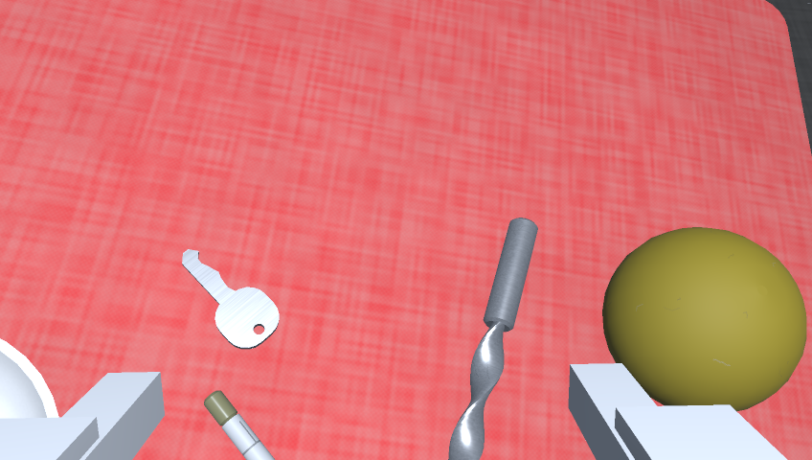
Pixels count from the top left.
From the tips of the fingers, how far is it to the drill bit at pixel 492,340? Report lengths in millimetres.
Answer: 87 millimetres.
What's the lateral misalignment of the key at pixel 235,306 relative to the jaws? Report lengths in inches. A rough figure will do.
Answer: 2 inches left.
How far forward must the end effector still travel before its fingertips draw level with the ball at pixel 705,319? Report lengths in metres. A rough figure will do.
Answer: 0.04 metres.
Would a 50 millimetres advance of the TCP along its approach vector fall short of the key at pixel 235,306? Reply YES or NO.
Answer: YES.
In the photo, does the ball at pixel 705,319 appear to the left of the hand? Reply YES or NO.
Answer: NO.
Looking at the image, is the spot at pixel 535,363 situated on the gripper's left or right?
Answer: Right.
